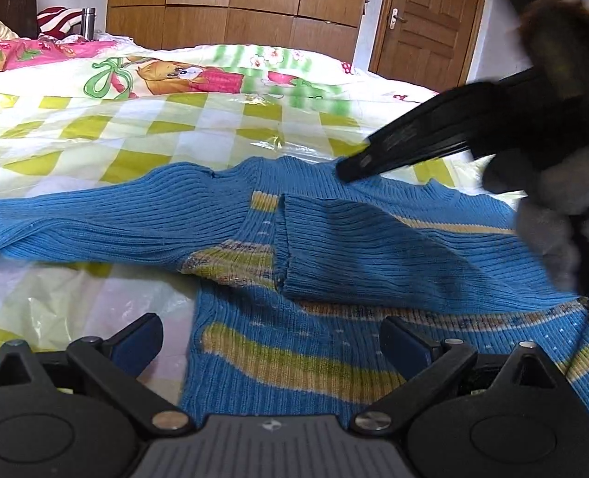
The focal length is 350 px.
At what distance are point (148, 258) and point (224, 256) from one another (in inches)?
1.81

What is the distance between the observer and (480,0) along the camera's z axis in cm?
219.4

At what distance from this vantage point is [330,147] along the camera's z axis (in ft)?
1.34

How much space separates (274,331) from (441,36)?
10.349ft

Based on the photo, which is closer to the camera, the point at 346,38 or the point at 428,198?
the point at 428,198

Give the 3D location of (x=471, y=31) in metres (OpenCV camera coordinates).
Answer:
(1.615, -1.826, 2.381)

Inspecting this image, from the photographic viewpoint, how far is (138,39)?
184.4 centimetres

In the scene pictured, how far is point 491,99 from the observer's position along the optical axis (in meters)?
0.12

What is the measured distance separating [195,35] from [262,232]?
2172 millimetres

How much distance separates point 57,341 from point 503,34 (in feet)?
10.80

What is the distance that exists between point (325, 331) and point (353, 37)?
2.29m

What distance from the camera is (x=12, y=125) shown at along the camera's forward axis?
0.36 metres

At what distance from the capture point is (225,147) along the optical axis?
0.34m

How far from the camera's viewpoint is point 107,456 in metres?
0.04

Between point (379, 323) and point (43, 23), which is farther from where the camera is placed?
point (43, 23)

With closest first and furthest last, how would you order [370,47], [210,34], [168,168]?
[168,168], [210,34], [370,47]

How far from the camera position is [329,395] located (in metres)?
0.15

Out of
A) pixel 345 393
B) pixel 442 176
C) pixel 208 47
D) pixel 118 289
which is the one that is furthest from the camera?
pixel 208 47

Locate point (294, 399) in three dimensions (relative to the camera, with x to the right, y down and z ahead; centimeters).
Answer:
(0.1, 7.2, 14.3)

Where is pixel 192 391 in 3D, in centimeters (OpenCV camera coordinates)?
(-4.2, 6.5, 13.2)

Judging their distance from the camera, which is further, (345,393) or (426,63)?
(426,63)

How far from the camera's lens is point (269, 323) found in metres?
0.18

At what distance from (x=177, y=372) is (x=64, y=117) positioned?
16.62 inches
